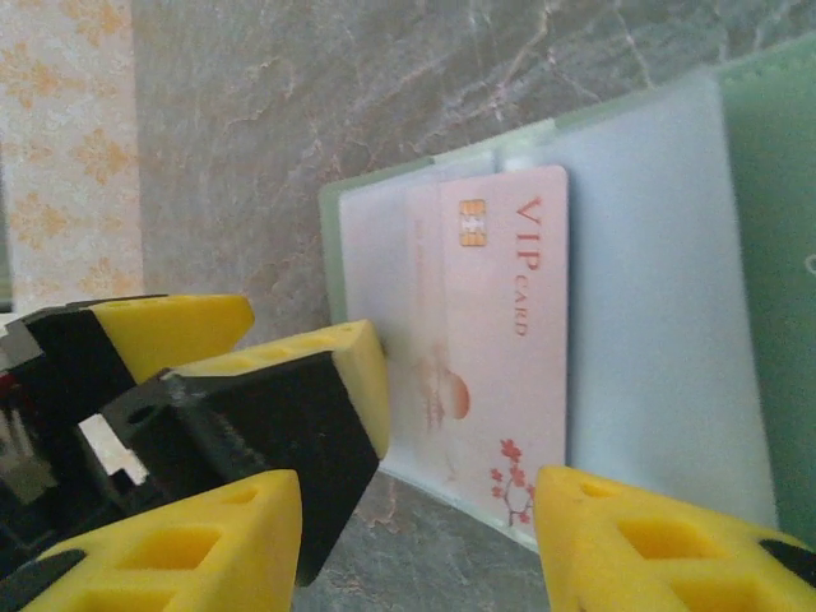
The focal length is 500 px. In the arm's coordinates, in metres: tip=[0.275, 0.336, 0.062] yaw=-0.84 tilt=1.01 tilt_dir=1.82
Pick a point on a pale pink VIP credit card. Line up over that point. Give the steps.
Pale pink VIP credit card: pixel (510, 332)
Going straight down, the gripper lands at: (550, 447)
Offset right in the image: about -0.011 m
Offset up in the image: about 0.026 m
Image right, in the arm's axes = (cos(yaw), sin(yaw)) = (cos(-0.84), sin(-0.84)) = (0.667, -0.745)
Image up, in the arm's axes = (-sin(yaw), cos(yaw)) = (0.745, 0.667)
Move = offset right * image right + offset up * image up = -0.011 * (0.667, -0.745) + 0.026 * (0.745, 0.667) = (0.012, 0.026) m
New position = tip + move = (0.275, 0.336) + (0.012, 0.026) = (0.287, 0.362) m
Distance to move = sqrt(0.012^2 + 0.026^2) = 0.029 m
Lined up to begin with (within 0.02 m)? 0.029 >= 0.02, so no
